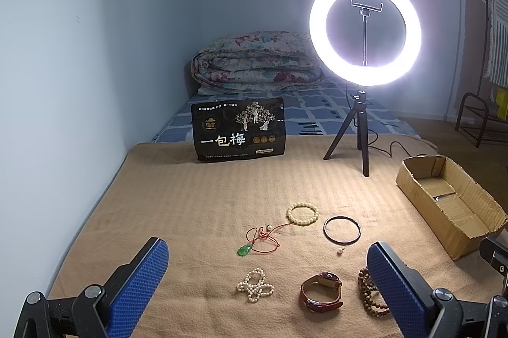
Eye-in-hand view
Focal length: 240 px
Along the camera's depth axis, the red-strapped watch at pixel (321, 292) relative to the black snack bag at pixel (240, 129) is closer.
Horizontally in the image, the black snack bag at pixel (240, 129) is, relative to the red-strapped watch at pixel (321, 292), to the left.
In image terms, the vertical direction the black tripod at pixel (363, 89) must move to reach the small loose pearl at pixel (340, 252) is down.
Toward the black snack bag at pixel (240, 129), the small loose pearl at pixel (340, 252) must move in the image in this vertical direction: up.
Moving the black snack bag at pixel (240, 129) over to the black tripod at pixel (363, 89) requires a horizontal shift in the frame to the right.
